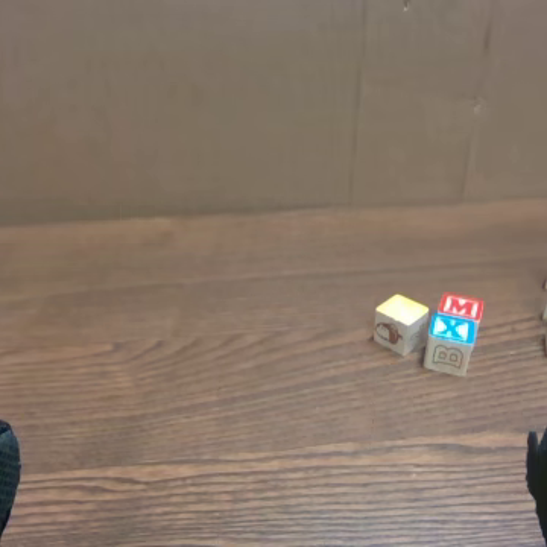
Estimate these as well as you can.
(1) tcp to the red-edged block seen at (461,306) along the approach axis, how far
Options: 254mm | 558mm
Solution: 254mm
(2) Work out how far left or right the red-edged block seen at (461,306) is from the claw.
Options: 146mm right | 146mm left
Solution: 146mm right
